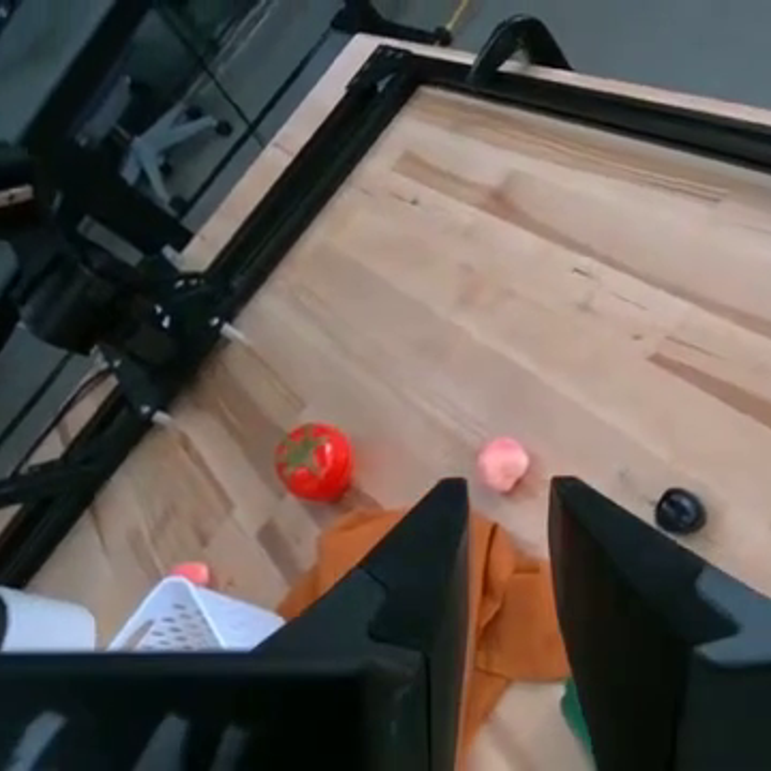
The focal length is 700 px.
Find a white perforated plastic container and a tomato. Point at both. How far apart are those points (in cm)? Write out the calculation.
White perforated plastic container: at (210, 622), depth: about 38.2 cm
Tomato: at (311, 452), depth: about 47.9 cm
Gap in the image plane: about 9.2 cm
Depth gap = 47.9 - 38.2 = 9.7 cm
Total distance = sqrt(gap in the image plane^2 + depth gap^2) = sqrt(9.2^2 + 9.7^2) = 13.4 cm
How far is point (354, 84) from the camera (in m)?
0.729
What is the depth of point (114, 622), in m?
0.582
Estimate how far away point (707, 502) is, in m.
0.362
